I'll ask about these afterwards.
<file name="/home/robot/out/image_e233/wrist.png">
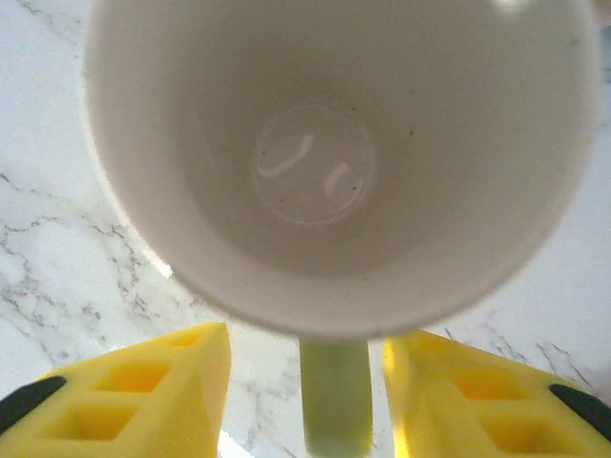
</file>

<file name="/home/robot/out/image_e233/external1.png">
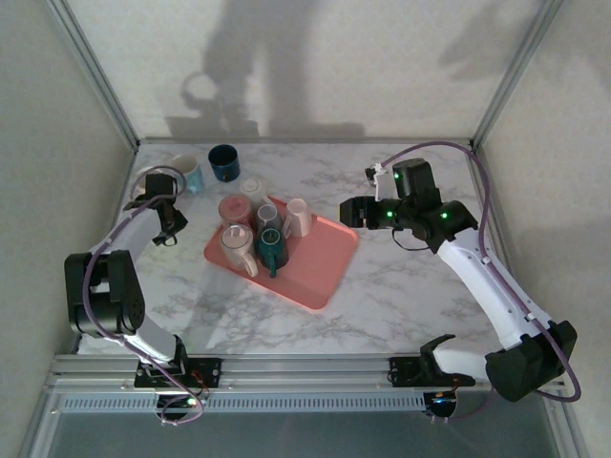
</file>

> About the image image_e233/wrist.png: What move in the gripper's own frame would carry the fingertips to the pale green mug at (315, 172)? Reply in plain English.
0.2 cm to the right, 2.1 cm up and 6.4 cm forward from the fingertips.
